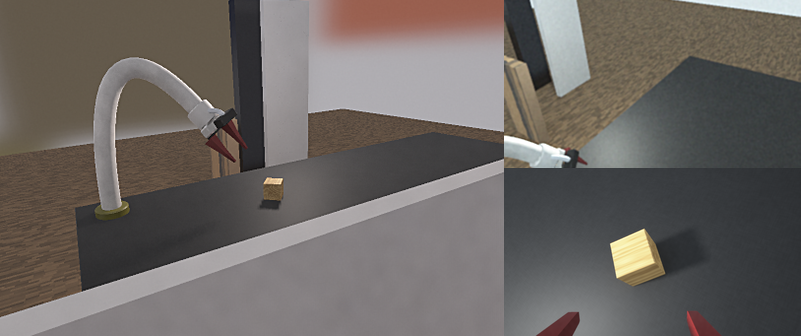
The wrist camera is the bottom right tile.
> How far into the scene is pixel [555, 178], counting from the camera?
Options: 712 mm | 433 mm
433 mm
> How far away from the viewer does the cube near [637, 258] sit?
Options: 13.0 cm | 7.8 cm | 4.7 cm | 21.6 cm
21.6 cm
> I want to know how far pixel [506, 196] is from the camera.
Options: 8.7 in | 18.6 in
18.6 in
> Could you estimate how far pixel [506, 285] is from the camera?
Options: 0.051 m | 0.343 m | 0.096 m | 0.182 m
0.343 m
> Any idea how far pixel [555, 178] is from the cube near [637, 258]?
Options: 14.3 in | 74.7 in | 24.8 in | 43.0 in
14.3 in
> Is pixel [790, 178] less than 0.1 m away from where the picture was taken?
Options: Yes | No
No
